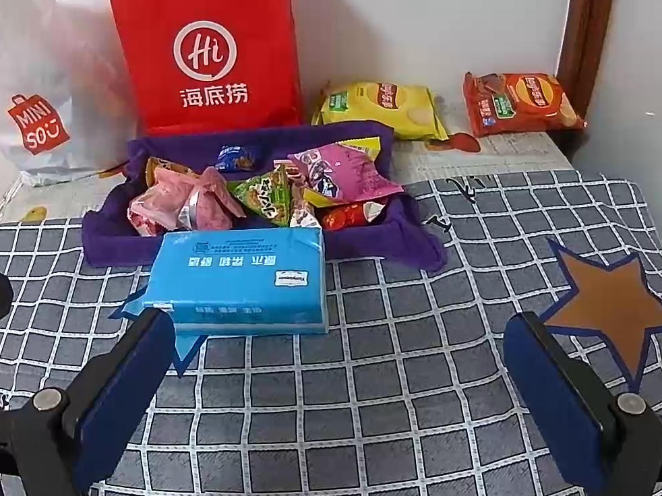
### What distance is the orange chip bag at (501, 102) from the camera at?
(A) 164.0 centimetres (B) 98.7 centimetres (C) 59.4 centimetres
C

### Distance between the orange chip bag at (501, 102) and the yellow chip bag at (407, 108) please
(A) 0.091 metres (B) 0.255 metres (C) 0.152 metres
C

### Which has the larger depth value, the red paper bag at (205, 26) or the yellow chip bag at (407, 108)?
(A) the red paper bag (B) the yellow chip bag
B

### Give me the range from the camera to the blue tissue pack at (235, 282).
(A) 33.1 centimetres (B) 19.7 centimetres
A

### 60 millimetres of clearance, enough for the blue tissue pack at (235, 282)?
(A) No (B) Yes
A

